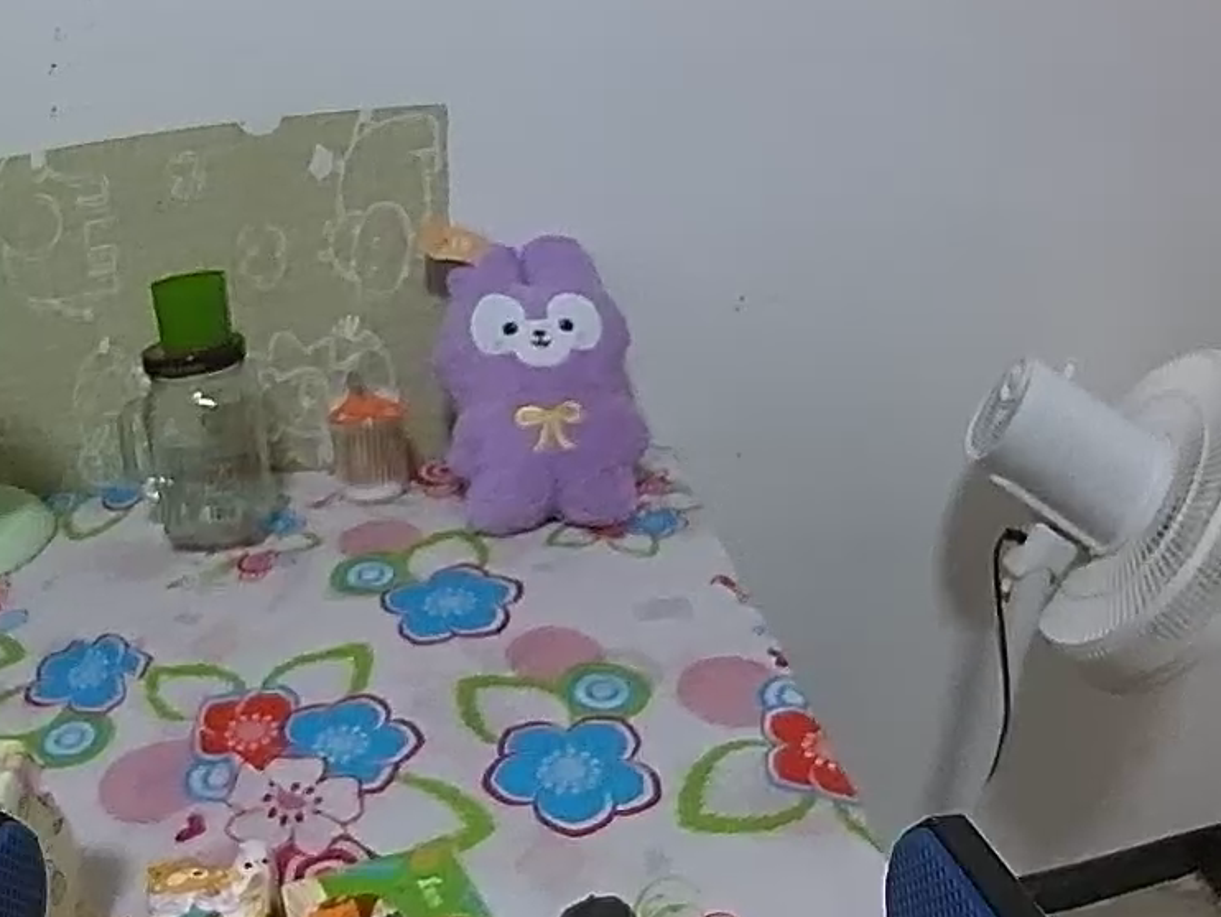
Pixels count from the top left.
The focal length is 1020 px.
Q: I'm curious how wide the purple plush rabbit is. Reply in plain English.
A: My estimate is 123 millimetres.
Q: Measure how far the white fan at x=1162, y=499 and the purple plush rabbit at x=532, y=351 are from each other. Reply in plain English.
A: About 496 millimetres.
